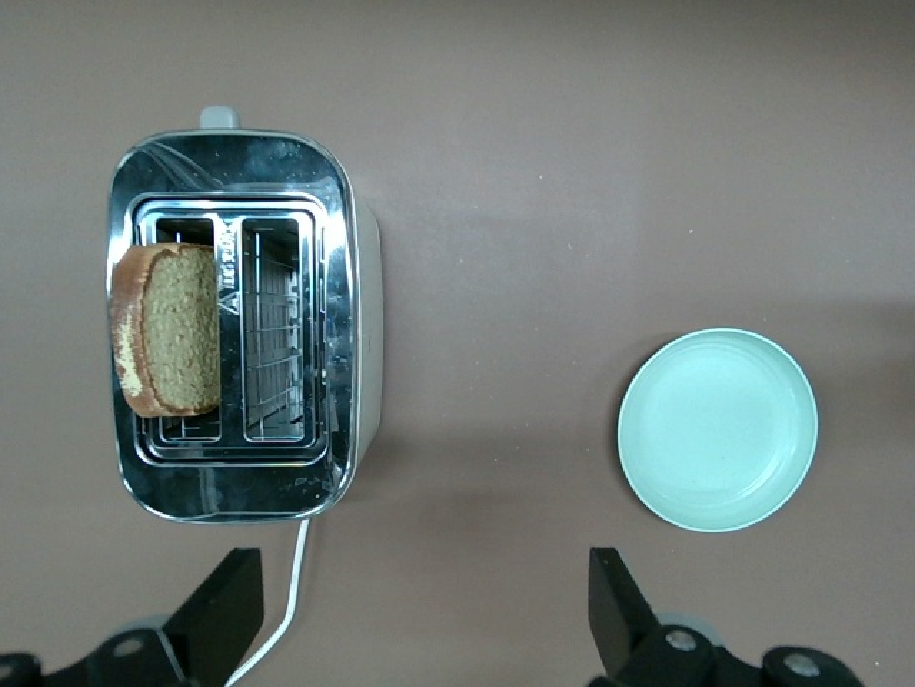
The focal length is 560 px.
Q: Could you work out the 3D offset from the gripper's fingertips to the bread slice? Three numbers please, in inches, along the camera axes: x forward, y right, z down.
A: (5.9, -6.3, -4.0)
Q: Report the 3D vector pointing from the gripper's fingertips to the toaster. Axes: x forward, y right, z down. Units: inches.
A: (6.8, -4.3, -6.1)
